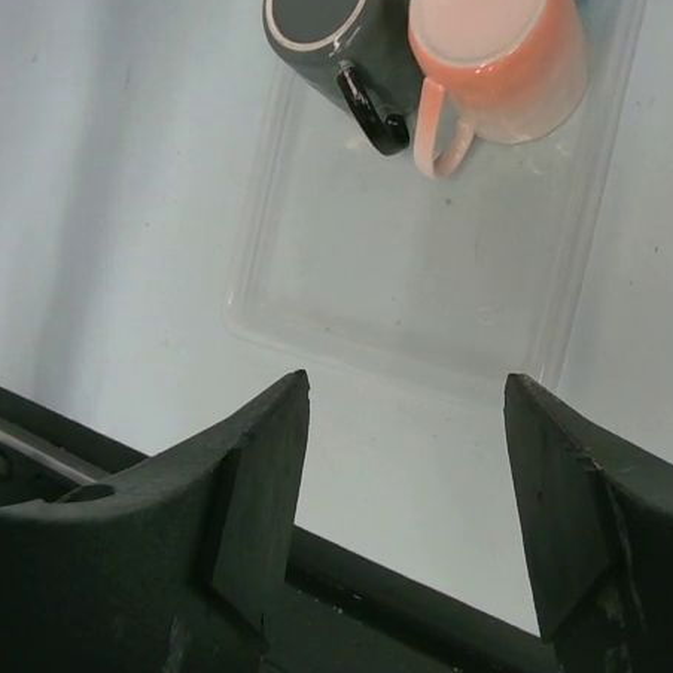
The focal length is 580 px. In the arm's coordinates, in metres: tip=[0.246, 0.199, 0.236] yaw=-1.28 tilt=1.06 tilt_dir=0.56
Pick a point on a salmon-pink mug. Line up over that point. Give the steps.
Salmon-pink mug: at (498, 39)
Where the gripper would land: (569, 383)
Error right in the picture ~ -0.009 m
Error up in the picture ~ 0.166 m
Picture right, in the arm's axes = (cos(yaw), sin(yaw)) = (cos(-1.28), sin(-1.28)) = (0.287, -0.958)
Picture up, in the arm's axes = (-sin(yaw), cos(yaw)) = (0.958, 0.287)
Move = error right * picture right + error up * picture up = -0.009 * (0.287, -0.958) + 0.166 * (0.958, 0.287) = (0.156, 0.056) m
Target = tip + move = (0.246, 0.199) + (0.156, 0.056) = (0.402, 0.255) m
Length of the move = sqrt(0.156**2 + 0.056**2) = 0.166 m
Lined up already (within 0.02 m)? 0.166 >= 0.02, so no
